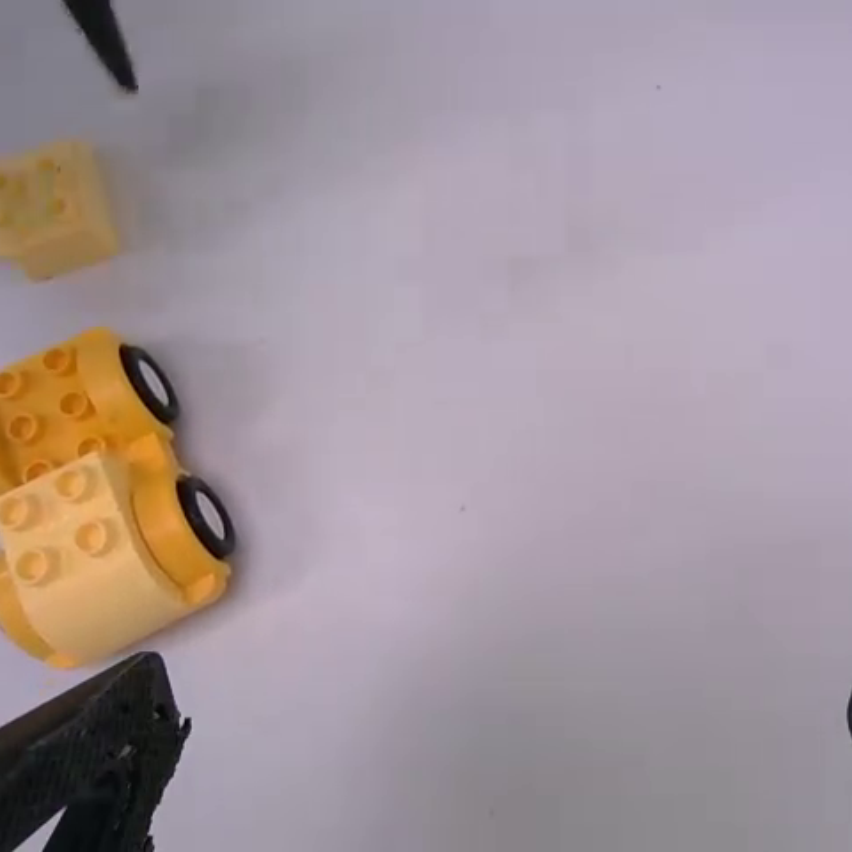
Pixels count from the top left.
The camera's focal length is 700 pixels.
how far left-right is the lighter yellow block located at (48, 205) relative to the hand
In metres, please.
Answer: left by 0.156 m
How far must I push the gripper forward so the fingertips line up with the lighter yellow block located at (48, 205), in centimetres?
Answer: about 17.0 cm
